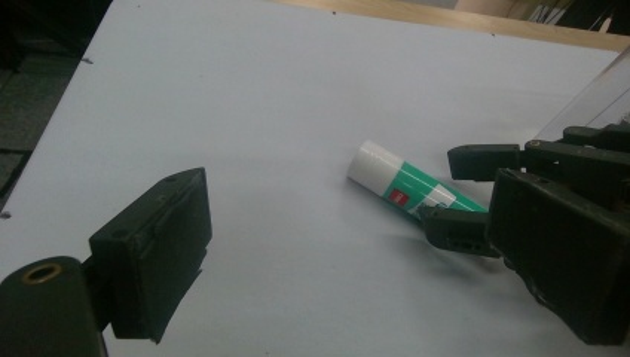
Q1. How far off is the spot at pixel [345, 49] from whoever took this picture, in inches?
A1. 11.8 inches.

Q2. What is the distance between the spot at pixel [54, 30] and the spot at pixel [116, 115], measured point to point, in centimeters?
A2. 119.6 centimeters.

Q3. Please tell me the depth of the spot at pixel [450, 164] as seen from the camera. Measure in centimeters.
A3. 21.6 centimeters.

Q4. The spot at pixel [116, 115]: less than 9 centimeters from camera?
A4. Nope.

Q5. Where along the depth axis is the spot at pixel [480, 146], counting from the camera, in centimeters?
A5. 20.7 centimeters.

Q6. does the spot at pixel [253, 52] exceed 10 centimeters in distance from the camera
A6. Yep.

